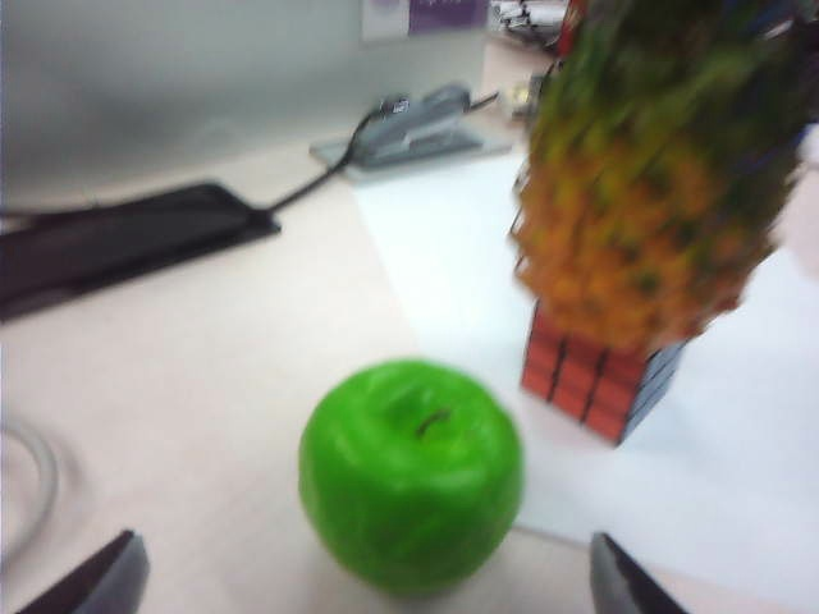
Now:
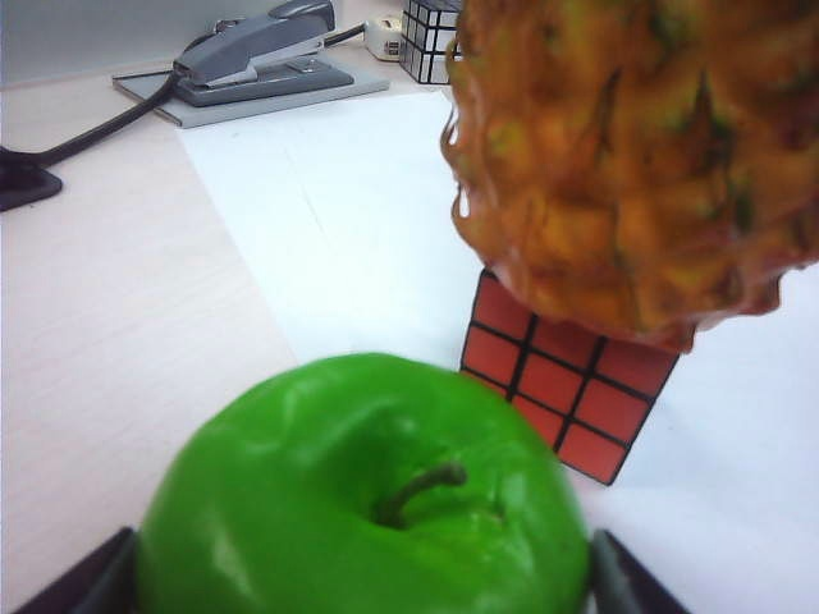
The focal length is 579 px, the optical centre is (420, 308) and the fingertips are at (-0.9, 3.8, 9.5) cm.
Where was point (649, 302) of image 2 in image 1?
[614, 327]
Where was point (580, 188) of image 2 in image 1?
[572, 266]
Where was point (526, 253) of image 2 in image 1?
[550, 297]
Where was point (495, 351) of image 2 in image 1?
[545, 352]
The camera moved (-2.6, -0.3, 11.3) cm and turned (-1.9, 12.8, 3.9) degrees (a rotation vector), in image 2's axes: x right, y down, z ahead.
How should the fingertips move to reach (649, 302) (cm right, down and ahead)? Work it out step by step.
In image 1: (614, 327)
Lens distortion: small
With the camera's turn undone = (614, 327) rotated by (1.9, -12.8, -3.9) degrees = (478, 299)
Disparity in x = 478 − 649 = -171 px
Pixels from centre = 478 − 420 = 58 px
Depth = (focal length × move right − pixels from centre × move ahead) / disparity = (579 × (-2.6) − 58 × 11.3) / (-171) = (-1505.4 − 655.4) / (-171) = -2160.8 / (-171) = 12.6 cm
Right of the camera = (x − centre x) × depth / focal length = (649 − 420) × 12.6 / 579 = 5.0 cm
Down from the camera = (y − centre y) × depth / focal length = (302 − 308) × 12.6 / 579 = -0.1 cm
From the fingertips = (right, down, depth) − fingertips = (5.0, -0.1, 12.6) − (-0.9, 3.8, 9.5) = (5.9, -3.9, 3.1) cm
Is that point where the fingertips would close? no
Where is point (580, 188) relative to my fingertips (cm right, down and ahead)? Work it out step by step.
In image 1: (572, 266)
Lens distortion: small
With the camera's turn undone = (572, 266) rotated by (1.9, -12.8, -3.9) degrees = (436, 243)
Disparity in x = 436 − 580 = -144 px
Pixels from centre = 436 − 420 = 16 px
Depth = (focal length × move right − pixels from centre × move ahead) / disparity = (579 × (-2.6) − 16 × 11.3) / (-144) = (-1505.4 − 180.8) / (-144) = -1686.2 / (-144) = 11.7 cm
Right of the camera = (x − centre x) × depth / focal length = (580 − 420) × 11.7 / 579 = 3.2 cm
Down from the camera = (y − centre y) × depth / focal length = (188 − 308) × 11.7 / 579 = -2.4 cm
From the fingertips = (right, down, depth) − fingertips = (3.2, -2.4, 11.7) − (-0.9, 3.8, 9.5) = (4.1, -6.2, 2.2) cm
Is that point where the fingertips would close? no
